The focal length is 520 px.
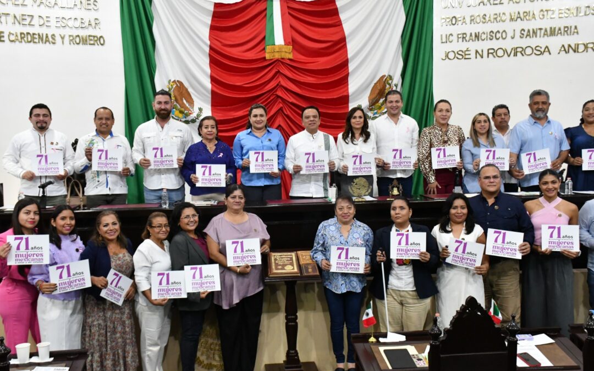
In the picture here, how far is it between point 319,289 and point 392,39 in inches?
169

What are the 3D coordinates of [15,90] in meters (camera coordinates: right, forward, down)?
(-3.63, 6.68, -1.23)

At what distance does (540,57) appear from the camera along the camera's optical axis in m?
7.31

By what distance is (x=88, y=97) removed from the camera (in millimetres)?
6914

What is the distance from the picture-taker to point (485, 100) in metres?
7.43

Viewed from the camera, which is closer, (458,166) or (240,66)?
(458,166)

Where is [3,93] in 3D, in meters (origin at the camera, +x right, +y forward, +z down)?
(-3.76, 6.64, -1.18)

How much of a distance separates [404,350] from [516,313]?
71.1 inches

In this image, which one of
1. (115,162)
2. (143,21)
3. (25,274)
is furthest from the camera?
(143,21)

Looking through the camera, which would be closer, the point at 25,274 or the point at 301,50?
the point at 25,274

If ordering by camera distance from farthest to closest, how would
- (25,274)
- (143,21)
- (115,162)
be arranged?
(143,21), (115,162), (25,274)

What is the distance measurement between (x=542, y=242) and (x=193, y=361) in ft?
9.30

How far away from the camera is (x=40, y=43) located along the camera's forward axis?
671 centimetres

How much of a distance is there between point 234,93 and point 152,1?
1593 millimetres

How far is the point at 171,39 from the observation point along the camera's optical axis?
273 inches

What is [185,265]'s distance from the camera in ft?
12.3

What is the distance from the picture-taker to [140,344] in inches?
155

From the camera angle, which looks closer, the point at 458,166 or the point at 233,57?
the point at 458,166

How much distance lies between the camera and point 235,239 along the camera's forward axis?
3.93 m

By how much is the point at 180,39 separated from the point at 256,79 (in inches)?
44.9

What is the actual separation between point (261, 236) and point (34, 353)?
1.74m

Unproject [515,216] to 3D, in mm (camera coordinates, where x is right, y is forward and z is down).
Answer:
(1708, 4059, 241)

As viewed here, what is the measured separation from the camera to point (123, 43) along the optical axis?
6.85 metres
